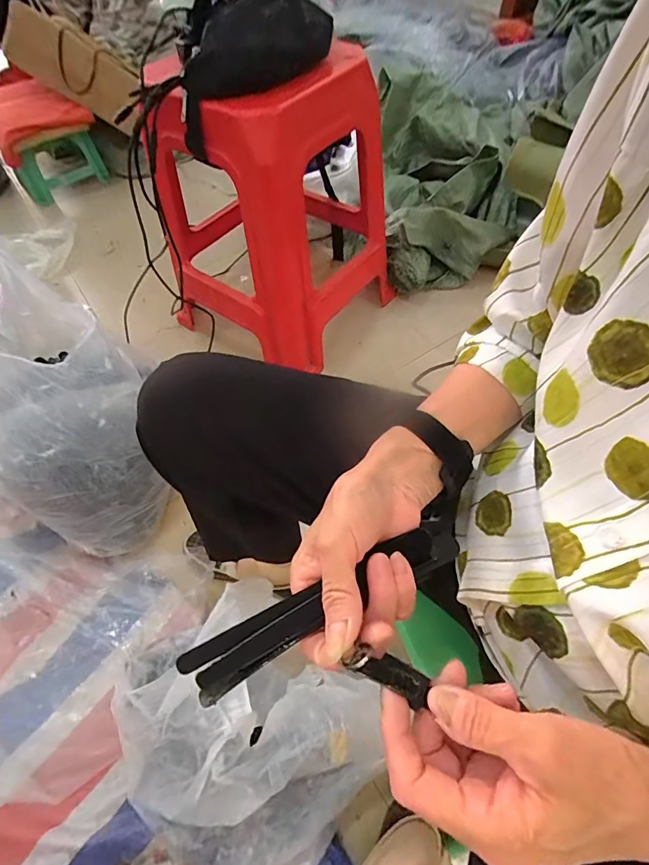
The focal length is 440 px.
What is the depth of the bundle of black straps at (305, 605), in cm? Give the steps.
Endpoints: (176, 670), (455, 500)
True size ~ 19.4 cm
Size in pixels = sqrt((455 - 176)**2 + (670 - 500)**2) = 327 px
Depth = focal length * true size / size in pixels = 440 * 19.4 / 327 = 26.1 cm
